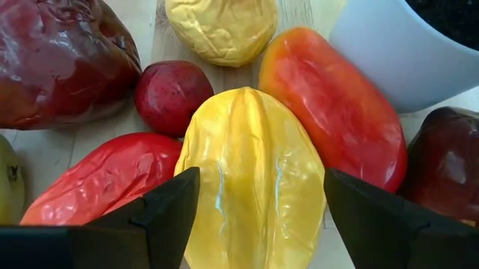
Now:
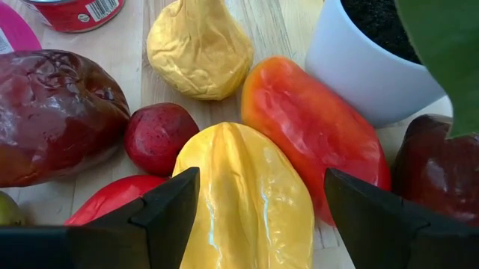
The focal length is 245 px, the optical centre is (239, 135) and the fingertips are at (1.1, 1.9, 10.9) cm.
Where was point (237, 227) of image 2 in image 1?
[248, 193]
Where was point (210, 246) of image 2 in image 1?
[216, 209]
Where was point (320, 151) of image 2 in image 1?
[342, 128]
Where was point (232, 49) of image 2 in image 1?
[259, 11]
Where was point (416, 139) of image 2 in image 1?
[435, 129]
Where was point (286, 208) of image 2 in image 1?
[299, 183]
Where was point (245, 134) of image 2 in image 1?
[266, 101]
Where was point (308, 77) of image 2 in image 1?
[335, 52]
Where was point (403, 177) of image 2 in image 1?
[419, 166]
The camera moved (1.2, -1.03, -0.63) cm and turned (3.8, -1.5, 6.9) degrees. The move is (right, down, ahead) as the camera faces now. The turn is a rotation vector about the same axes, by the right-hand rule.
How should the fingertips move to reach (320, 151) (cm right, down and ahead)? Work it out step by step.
In image 1: (342, 128)
Lens distortion: small
With the camera's turn undone = (342, 128) rotated by (-3.8, 1.5, -6.9) degrees = (349, 131)
Shift in x = 349 − 320 = 29 px
Pixels from centre = 349 − 239 = 110 px
Depth = (focal length × move right − pixels from centre × move ahead) ÷ shift = (245 × 1.2 − 110 × (-0.63)) ÷ 29 = (294 − (-69.3)) ÷ 29 = 363.3 ÷ 29 = 12.5 cm
Right of the camera = (x − centre x) × depth ÷ focal length = (320 − 239) × 12.5 ÷ 245 = 4.1 cm
Down from the camera = (y − centre y) × depth ÷ focal length = (151 − 135) × 12.5 ÷ 245 = 0.8 cm
From the fingertips = (right, down, depth) − fingertips = (4.1, 0.8, 12.5) − (1.1, 1.9, 10.9) = (3.0, -1.1, 1.6) cm
If I closed now, would that point be between the fingertips? no
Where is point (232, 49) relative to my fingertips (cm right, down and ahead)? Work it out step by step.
In image 1: (259, 11)
Lens distortion: small
With the camera's turn undone = (259, 11) rotated by (-3.8, 1.5, -6.9) degrees = (251, 29)
Shift in y = 29 − 49 = -20 px
Pixels from centre = 29 − 135 = -106 px
Depth = (focal length × move down − pixels from centre × move ahead) ÷ shift = (245 × (-1.03) − (-106) × (-0.63)) ÷ (-20) = (-252.35 − 66.78) ÷ (-20) = -319.13 ÷ (-20) = 16.0 cm
Right of the camera = (x − centre x) × depth ÷ focal length = (232 − 239) × 16.0 ÷ 245 = -0.5 cm
Down from the camera = (y − centre y) × depth ÷ focal length = (49 − 135) × 16.0 ÷ 245 = -5.6 cm
From the fingertips = (right, down, depth) − fingertips = (-0.5, -5.6, 16.0) − (1.1, 1.9, 10.9) = (-1.6, -7.5, 5.1) cm
If I closed now, would that point be between the fingertips? no
